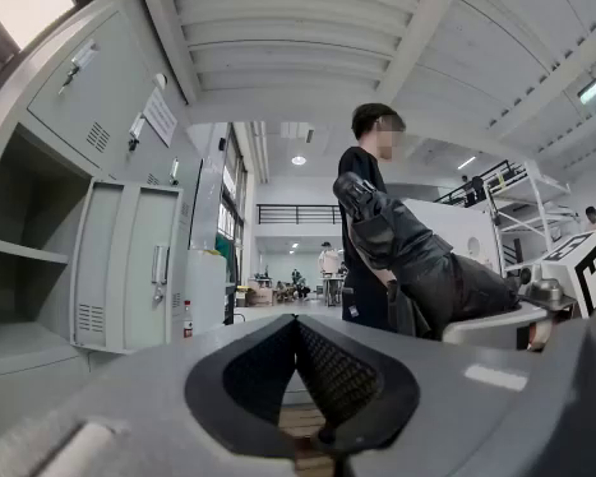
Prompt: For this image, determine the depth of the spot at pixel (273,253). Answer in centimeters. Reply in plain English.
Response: The depth of the spot at pixel (273,253) is 583 centimeters.

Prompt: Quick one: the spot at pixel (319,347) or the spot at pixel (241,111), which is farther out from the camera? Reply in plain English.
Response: Of the spot at pixel (241,111) and the spot at pixel (319,347), the one with the larger depth is the spot at pixel (241,111).

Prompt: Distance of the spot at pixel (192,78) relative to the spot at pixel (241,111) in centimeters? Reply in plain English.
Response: Between the spot at pixel (241,111) and the spot at pixel (192,78), the distance is 56 centimeters.

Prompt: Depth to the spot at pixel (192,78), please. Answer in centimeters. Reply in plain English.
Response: From the viewpoint of this photo, the spot at pixel (192,78) is 125 centimeters away.

